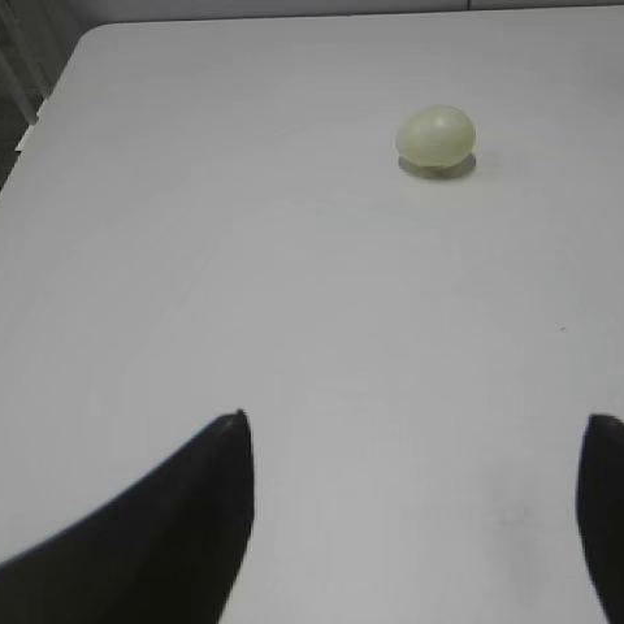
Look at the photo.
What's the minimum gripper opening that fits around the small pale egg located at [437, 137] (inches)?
2.2 inches
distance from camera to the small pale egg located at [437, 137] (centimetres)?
45.5 centimetres
